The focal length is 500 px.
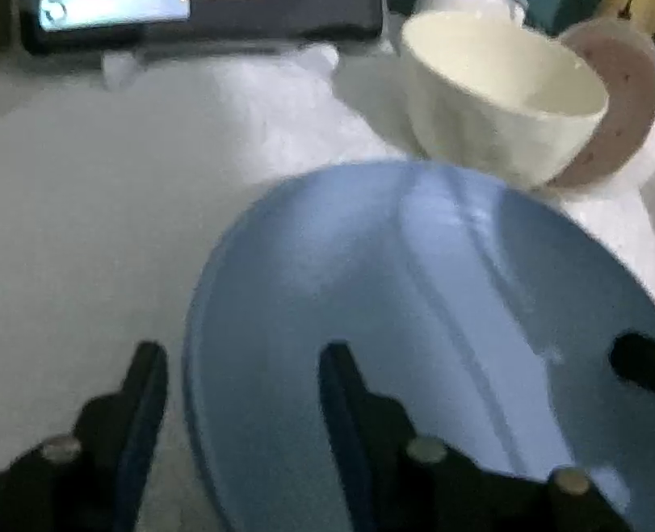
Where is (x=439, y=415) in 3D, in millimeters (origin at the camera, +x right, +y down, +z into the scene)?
(38, 48, 154)

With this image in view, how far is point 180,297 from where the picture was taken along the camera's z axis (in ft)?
0.57

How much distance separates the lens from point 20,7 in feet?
0.67

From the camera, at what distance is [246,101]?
26.1cm

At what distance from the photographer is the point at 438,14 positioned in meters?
0.25

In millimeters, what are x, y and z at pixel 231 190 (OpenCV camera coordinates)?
(-42, -33, 214)

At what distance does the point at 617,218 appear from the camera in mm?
282

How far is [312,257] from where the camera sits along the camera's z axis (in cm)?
16.9

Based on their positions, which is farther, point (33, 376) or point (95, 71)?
point (95, 71)

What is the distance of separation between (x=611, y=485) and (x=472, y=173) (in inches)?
5.54

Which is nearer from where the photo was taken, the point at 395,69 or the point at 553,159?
the point at 553,159

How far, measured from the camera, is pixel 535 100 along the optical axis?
0.28 meters

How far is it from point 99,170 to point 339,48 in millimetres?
188

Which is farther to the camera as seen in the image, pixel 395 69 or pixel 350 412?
pixel 395 69

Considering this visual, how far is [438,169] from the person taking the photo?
20.6 cm

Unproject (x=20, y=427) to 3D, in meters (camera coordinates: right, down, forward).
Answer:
(-0.092, 0.052, 0.126)

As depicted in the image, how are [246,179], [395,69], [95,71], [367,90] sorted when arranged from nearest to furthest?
[246,179], [95,71], [367,90], [395,69]

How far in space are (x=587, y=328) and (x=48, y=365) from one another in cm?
20.4

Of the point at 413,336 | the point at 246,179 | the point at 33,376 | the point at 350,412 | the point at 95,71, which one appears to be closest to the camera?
the point at 350,412

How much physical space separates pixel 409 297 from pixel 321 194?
0.05 meters

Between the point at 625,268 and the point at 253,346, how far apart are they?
0.546 feet

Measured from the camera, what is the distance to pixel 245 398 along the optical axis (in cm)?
11.8

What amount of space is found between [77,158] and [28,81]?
0.277 ft
